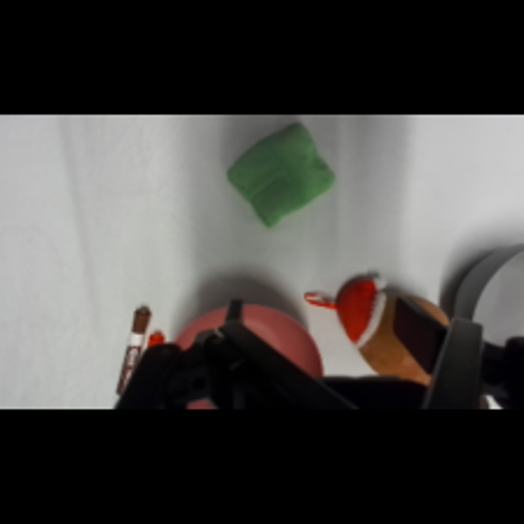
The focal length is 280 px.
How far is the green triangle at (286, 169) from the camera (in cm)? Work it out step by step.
Physical span: about 9.6 cm
Opposite edges: (245, 199), (317, 147)
Span in pixels = sqrt((317 - 245)^2 + (199 - 147)^2) = 89 px
Distance = focal length * physical span / span in pixels = 280 * 9.6 / 89 = 30.2 cm
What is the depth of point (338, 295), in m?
0.36
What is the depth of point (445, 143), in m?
0.33
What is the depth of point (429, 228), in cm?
35.0
